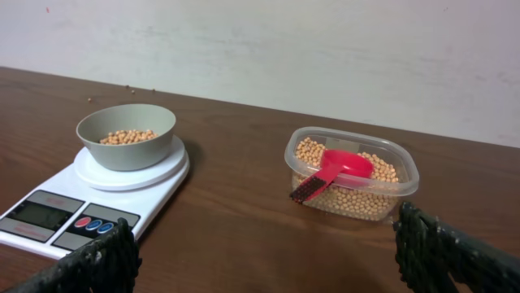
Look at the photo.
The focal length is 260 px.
Question: For a person standing where the camera is and facing the same way, which hand, right or left, is nearer to the bowl @ (131,157)?
Answer: left

Question: Suppose the bowl @ (131,157) gets bumped rightward in the photo. Does that move it toward the centre?
Answer: yes

